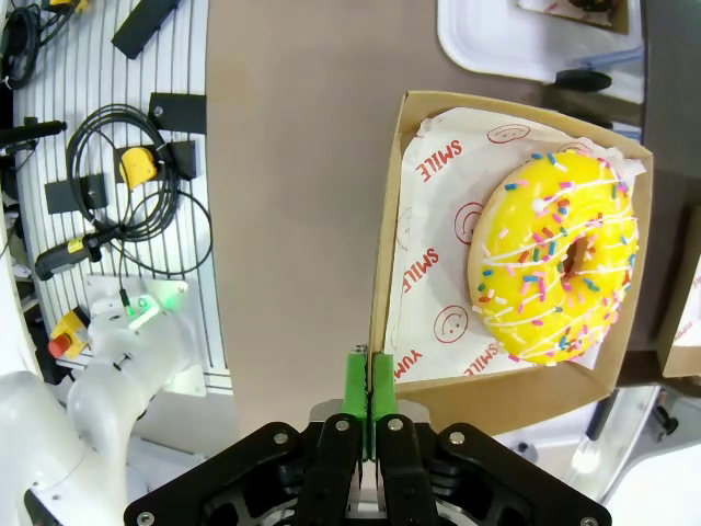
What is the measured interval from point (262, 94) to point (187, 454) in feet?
6.83

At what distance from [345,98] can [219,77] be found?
0.15 m

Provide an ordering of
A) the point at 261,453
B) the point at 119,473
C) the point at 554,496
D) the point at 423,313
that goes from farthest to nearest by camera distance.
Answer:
1. the point at 119,473
2. the point at 423,313
3. the point at 261,453
4. the point at 554,496

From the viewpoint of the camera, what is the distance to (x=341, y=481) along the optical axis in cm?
8.2

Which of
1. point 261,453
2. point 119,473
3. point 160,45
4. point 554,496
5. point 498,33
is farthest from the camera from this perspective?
point 160,45

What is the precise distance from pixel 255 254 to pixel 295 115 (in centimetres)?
17.0

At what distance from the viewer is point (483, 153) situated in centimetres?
15.1

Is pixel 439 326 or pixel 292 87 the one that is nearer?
pixel 439 326

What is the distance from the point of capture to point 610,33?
32.1cm

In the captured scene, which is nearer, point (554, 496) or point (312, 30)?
point (554, 496)

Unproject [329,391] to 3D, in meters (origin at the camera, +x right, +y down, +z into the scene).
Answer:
(-0.032, 0.166, 0.537)

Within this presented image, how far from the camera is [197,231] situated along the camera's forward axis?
2.038ft

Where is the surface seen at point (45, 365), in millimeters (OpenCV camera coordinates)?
(-1114, 337, 1110)

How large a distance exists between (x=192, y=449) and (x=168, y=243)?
1721 millimetres

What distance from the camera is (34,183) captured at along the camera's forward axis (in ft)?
1.94

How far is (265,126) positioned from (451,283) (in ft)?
1.07

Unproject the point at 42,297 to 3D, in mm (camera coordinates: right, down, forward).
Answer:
(-672, 54, 675)

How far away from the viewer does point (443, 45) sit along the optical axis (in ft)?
1.14

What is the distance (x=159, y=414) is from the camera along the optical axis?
1.82 m

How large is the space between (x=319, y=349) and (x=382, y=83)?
33.2cm

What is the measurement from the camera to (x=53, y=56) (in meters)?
0.51

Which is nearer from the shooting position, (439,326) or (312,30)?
(439,326)

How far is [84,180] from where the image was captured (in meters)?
0.58
